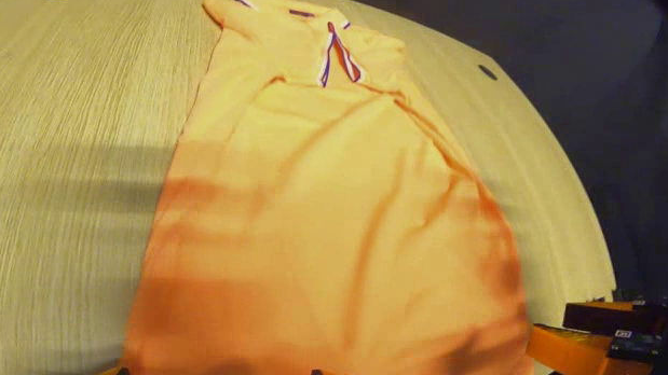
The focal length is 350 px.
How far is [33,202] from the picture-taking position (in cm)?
16.8

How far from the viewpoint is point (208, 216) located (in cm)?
22.2

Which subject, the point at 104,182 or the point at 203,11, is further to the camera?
the point at 203,11

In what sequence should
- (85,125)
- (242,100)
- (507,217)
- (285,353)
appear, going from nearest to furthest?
(285,353) → (85,125) → (242,100) → (507,217)

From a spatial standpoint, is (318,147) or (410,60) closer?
(318,147)

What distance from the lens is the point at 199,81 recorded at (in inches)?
12.00

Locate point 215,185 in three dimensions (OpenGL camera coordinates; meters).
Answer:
(-0.085, 0.002, -0.238)

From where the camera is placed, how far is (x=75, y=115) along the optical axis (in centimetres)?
22.4

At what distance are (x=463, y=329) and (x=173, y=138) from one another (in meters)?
0.302

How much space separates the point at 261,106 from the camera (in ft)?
1.024

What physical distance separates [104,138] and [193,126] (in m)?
0.075

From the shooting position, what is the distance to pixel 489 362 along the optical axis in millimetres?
254

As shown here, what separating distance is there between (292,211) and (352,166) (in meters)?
0.084

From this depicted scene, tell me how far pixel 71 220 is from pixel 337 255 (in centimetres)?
19.0

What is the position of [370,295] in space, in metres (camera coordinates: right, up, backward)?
(0.030, -0.087, -0.240)

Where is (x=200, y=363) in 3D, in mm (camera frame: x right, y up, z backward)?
(-71, -115, -162)

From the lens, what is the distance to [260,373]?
0.175 meters

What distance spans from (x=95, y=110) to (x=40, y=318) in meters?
0.200

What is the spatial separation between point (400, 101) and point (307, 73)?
122 millimetres

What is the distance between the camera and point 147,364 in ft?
0.484

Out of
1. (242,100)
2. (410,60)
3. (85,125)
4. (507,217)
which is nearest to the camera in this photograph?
(85,125)

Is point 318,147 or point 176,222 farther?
point 318,147

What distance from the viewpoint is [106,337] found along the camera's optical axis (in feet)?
0.481
